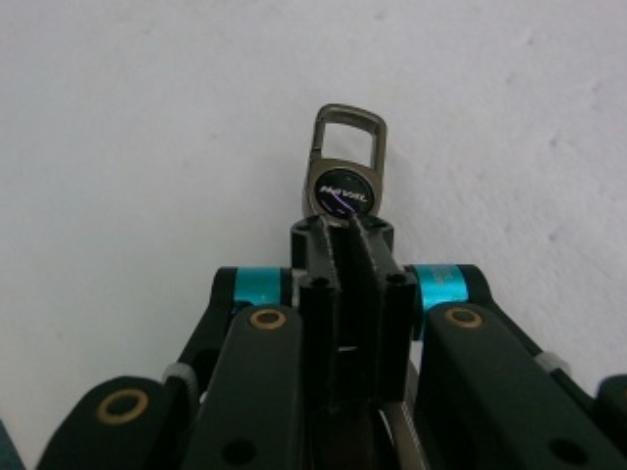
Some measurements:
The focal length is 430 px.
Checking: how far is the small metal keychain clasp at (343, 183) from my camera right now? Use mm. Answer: 122 mm
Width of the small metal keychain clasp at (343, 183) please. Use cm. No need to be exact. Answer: 2 cm
